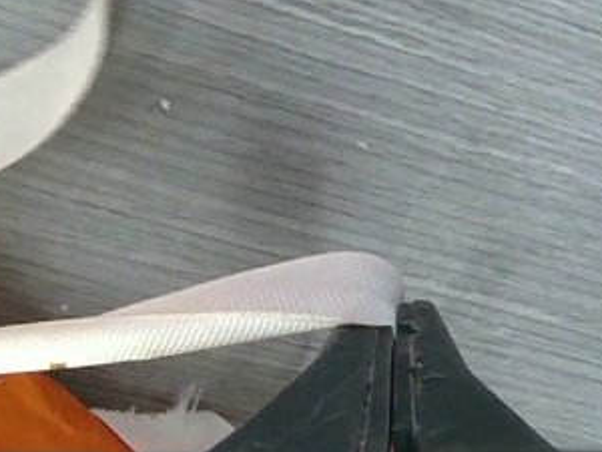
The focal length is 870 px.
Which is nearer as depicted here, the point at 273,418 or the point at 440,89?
the point at 273,418

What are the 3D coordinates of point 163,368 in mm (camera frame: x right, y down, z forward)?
(-32, 34, 211)

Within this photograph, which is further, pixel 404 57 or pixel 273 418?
pixel 404 57

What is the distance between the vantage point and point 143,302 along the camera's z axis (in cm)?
20.9

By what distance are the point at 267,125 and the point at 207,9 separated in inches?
1.11

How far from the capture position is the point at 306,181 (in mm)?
201

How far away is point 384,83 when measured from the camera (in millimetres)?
195

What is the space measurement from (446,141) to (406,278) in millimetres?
34

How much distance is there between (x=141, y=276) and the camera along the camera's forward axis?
0.207 meters

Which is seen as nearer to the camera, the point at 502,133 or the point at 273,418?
the point at 273,418

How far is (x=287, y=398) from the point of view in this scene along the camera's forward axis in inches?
3.93

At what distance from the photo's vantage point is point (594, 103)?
0.643 ft

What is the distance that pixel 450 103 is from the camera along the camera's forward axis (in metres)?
0.196

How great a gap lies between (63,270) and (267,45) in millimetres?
70

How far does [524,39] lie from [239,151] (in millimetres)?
69

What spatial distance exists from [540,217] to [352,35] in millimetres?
62

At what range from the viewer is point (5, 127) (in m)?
0.196

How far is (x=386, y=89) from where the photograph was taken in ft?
0.641

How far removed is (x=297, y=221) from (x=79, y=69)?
0.190ft

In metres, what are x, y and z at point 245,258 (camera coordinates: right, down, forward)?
(-0.012, 0.007, 0.206)

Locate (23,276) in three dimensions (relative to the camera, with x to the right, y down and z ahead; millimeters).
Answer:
(-62, 11, 207)
